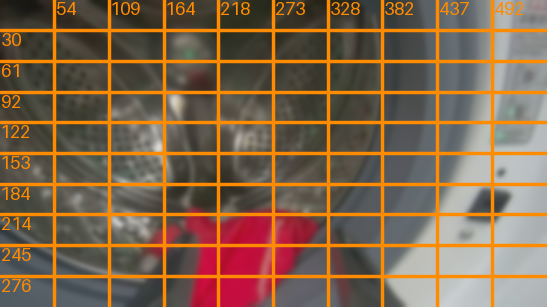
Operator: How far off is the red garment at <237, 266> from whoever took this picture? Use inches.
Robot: 9.3 inches
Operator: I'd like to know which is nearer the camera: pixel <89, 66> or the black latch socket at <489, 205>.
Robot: the black latch socket at <489, 205>
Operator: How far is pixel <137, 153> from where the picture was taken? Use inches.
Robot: 20.1 inches
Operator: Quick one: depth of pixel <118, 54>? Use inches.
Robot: 18.0 inches
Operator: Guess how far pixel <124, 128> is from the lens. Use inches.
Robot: 19.4 inches
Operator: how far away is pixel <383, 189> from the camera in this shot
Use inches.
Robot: 7.9 inches
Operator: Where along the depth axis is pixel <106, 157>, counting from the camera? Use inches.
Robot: 19.3 inches
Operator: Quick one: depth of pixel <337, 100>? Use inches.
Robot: 18.5 inches
